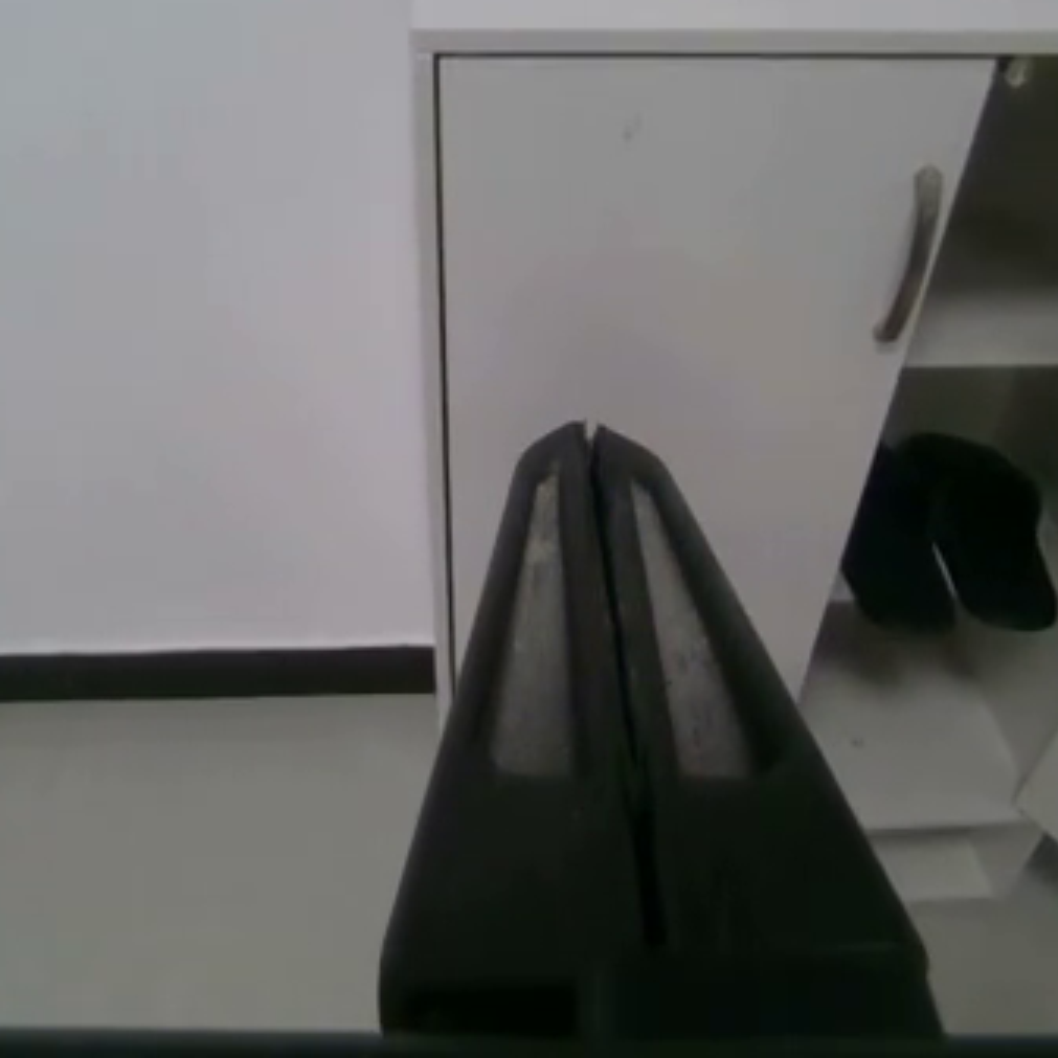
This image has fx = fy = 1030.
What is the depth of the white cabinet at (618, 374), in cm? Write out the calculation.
True span ≈ 25.2 cm
Opposite edges: (444, 373), (896, 378)
Apparent span = sqrt((896 - 444)^2 + (378 - 373)^2) = 452 px
Depth = focal length * true span / apparent span = 1030 * 25.2 / 452 = 57.4 cm
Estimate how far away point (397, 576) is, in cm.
107.0
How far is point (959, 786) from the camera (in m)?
0.936
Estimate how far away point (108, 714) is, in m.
1.148
